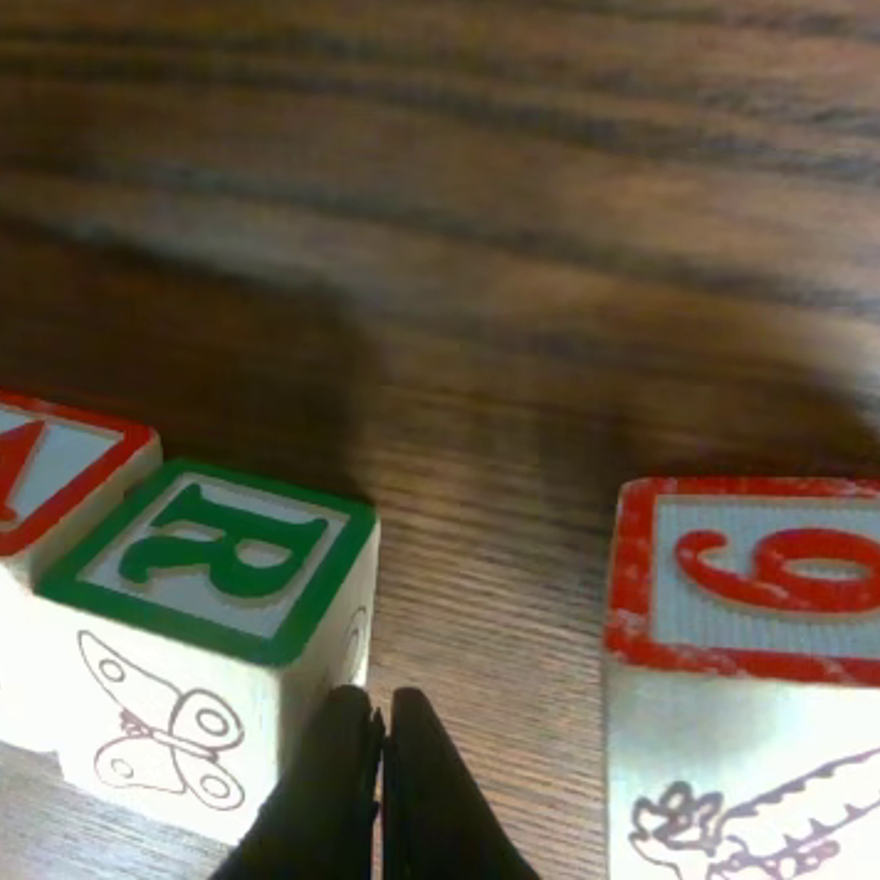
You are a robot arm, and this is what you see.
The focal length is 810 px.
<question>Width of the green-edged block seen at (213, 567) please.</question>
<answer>About 2.9 cm across.</answer>
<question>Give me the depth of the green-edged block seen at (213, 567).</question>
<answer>Around 8.7 cm.</answer>
